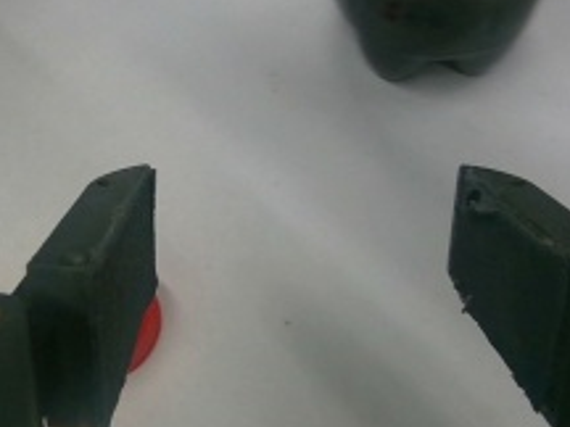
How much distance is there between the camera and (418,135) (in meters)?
0.17

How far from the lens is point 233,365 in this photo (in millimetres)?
152

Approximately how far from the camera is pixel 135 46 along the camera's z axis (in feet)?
0.64

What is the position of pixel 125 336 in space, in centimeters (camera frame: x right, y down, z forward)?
(-2.2, 1.7, 7.8)

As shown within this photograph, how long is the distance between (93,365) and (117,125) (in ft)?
0.42

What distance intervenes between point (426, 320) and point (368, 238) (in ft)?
0.09

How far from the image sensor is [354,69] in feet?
0.60

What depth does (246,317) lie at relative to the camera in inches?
6.16

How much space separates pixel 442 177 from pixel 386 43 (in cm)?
4.2

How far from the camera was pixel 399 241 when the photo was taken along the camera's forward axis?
161 mm

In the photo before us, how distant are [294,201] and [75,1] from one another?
4.67 inches

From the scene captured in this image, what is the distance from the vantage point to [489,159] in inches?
6.62

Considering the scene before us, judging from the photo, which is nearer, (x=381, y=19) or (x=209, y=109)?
(x=381, y=19)

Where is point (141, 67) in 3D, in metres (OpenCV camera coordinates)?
(-0.050, -0.050, 0.192)

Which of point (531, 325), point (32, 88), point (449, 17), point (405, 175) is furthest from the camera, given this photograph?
point (32, 88)

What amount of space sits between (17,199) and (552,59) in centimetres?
17.3

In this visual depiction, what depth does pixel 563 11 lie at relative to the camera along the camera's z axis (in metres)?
0.19

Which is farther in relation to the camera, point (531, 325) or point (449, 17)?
point (449, 17)

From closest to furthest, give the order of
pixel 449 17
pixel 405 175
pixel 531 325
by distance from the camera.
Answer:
pixel 531 325 < pixel 449 17 < pixel 405 175

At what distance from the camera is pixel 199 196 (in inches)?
6.75

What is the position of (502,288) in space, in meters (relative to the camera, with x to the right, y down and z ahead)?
(0.030, 0.010, 0.081)

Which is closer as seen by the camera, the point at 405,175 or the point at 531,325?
the point at 531,325

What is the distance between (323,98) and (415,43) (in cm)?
3.6
